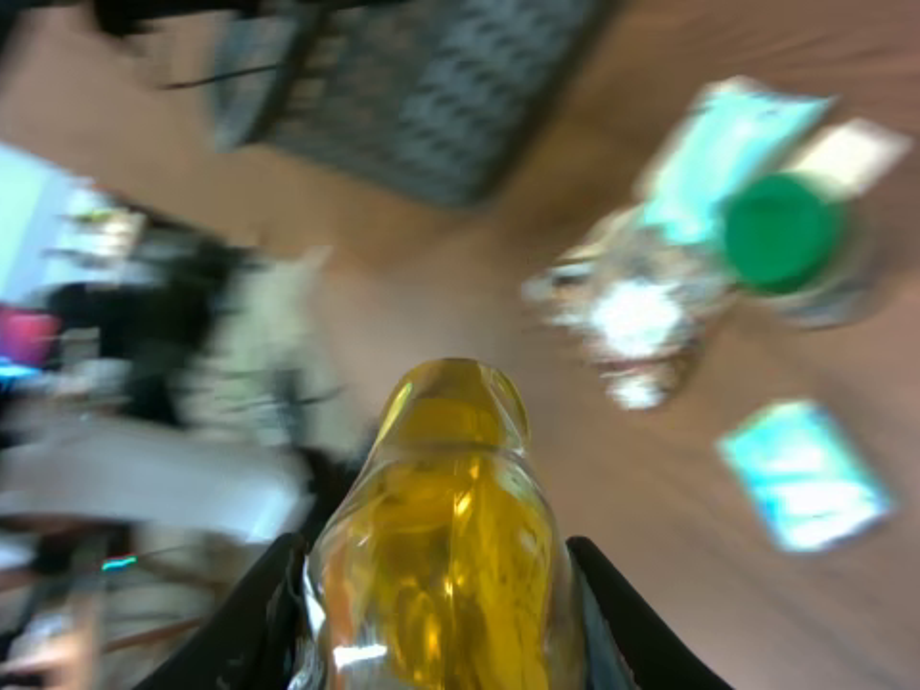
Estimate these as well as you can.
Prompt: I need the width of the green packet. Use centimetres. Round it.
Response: That'd be about 6cm.

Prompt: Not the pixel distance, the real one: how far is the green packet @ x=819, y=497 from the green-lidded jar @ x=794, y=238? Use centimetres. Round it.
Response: It's about 14cm.

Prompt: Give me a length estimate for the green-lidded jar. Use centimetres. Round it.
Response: 9cm.

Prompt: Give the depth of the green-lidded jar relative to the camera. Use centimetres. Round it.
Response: It's 32cm away.

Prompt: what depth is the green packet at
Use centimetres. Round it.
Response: Approximately 33cm.

